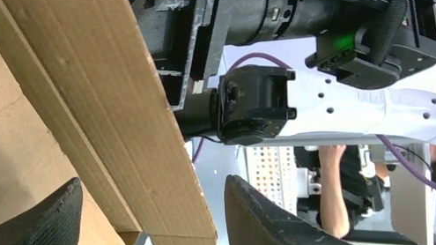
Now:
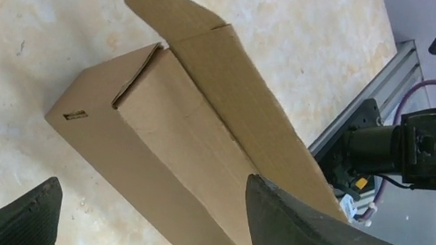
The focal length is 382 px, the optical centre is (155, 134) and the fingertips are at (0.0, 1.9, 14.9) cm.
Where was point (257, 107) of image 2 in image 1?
[120, 66]
